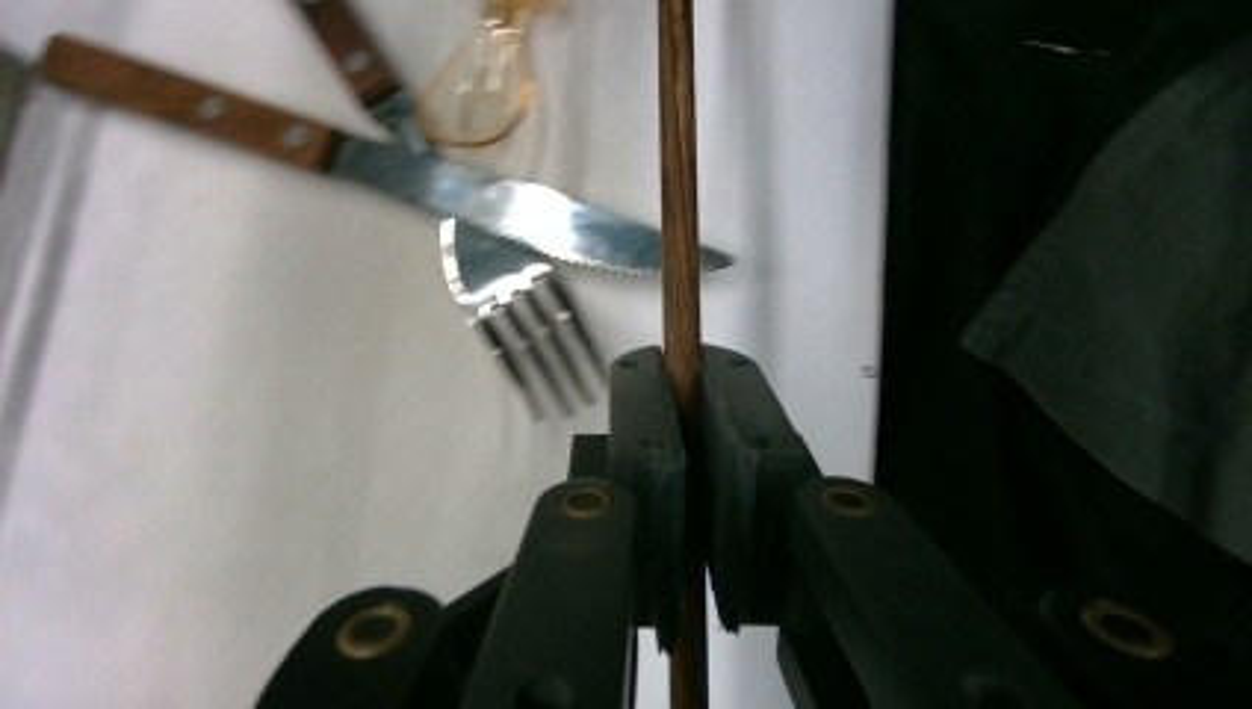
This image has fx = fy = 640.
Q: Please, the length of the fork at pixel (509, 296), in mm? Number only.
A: 55
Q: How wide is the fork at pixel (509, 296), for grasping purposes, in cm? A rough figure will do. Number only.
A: 2
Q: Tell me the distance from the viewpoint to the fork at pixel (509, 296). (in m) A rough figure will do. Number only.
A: 0.16
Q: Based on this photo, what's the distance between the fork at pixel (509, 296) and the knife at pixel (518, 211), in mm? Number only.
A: 21
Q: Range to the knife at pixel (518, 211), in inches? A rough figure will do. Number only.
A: 6
